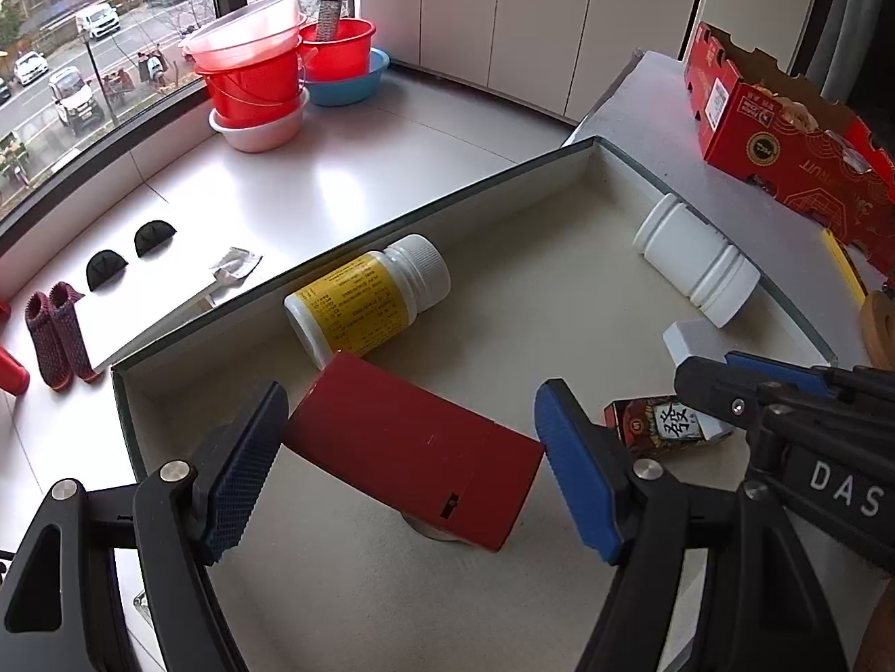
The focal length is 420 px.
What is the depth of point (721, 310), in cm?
16.5
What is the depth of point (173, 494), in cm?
6.3
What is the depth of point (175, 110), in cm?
111.0
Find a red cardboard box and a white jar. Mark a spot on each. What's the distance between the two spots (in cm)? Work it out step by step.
Red cardboard box: pixel (742, 123), depth ≈ 24.9 cm
White jar: pixel (370, 298), depth ≈ 15.5 cm
Gap across the image ≈ 32.6 cm
Depth gap = 24.9 − 15.5 = 9.4 cm
Distance = √(gap across the image² + depth gap²) = √(32.6² + 9.4²) = 33.9 cm
